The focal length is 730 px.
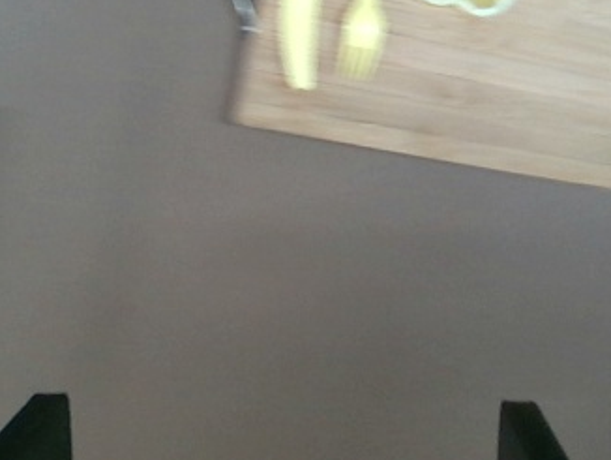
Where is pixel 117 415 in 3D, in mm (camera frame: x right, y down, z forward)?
(-138, 135, 552)

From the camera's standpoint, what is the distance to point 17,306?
0.518 metres

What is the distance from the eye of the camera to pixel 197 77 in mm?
510

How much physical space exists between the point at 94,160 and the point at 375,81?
208mm

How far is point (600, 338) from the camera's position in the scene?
0.639 m

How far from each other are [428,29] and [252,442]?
344 millimetres

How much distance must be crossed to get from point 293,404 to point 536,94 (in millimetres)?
311

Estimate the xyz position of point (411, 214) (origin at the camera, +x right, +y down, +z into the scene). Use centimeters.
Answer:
(8.4, -1.2, 57.1)

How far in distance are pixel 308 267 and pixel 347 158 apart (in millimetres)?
88

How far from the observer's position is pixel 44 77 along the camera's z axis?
487 millimetres

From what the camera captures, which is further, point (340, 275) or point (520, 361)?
point (520, 361)

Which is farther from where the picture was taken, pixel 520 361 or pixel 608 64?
pixel 520 361

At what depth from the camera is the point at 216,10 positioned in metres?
0.502

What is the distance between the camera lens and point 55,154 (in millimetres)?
500

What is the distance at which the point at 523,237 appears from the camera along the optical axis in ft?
1.966

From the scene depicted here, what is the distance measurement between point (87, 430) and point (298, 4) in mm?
344

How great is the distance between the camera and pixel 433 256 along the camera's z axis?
0.584 metres

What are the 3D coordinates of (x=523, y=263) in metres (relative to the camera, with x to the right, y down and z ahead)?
(0.182, 0.028, 0.605)

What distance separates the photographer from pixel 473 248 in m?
0.591

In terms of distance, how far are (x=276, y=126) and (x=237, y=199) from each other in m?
0.062

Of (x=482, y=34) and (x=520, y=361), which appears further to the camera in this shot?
(x=520, y=361)
